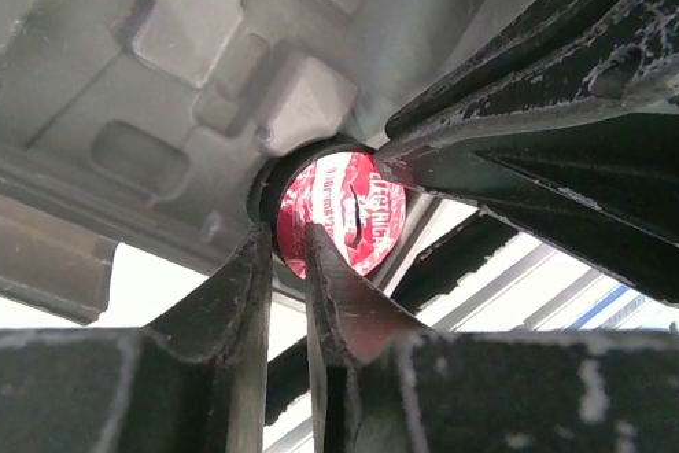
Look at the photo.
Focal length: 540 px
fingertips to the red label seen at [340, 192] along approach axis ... 1.1 cm
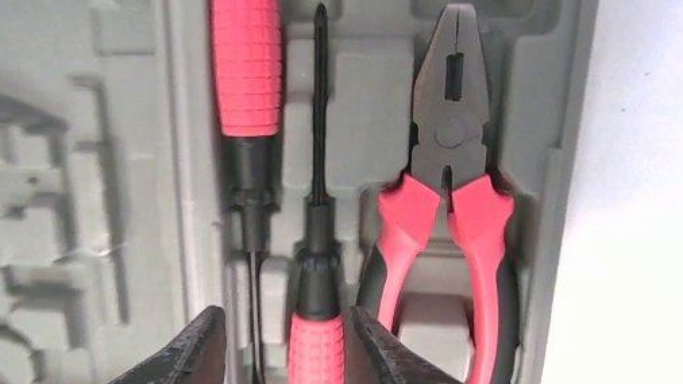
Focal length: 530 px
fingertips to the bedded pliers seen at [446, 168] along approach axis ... 5.2 cm
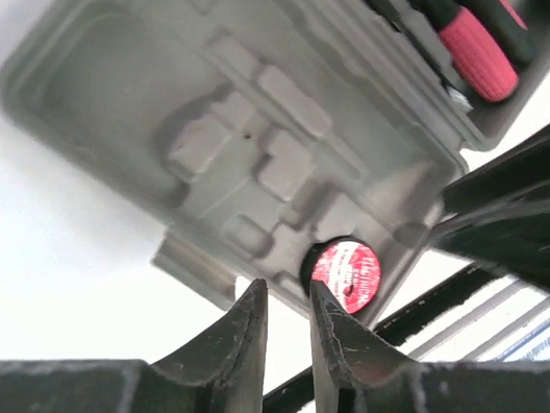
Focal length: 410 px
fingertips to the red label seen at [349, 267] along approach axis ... 4.7 cm
